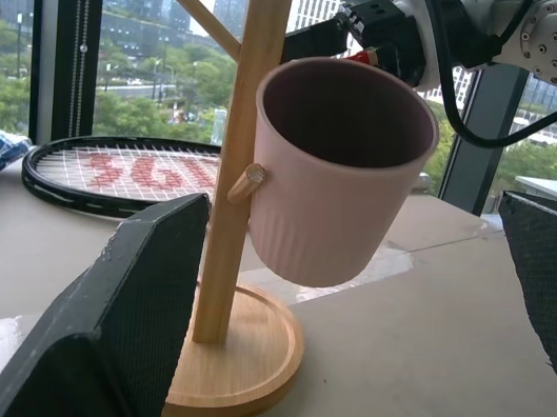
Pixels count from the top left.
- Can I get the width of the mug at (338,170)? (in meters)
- Around 0.060 meters, I'd say.
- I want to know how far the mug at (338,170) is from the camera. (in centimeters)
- Maybe 14.4 centimeters.
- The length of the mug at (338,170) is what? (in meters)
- Probably 0.105 meters.
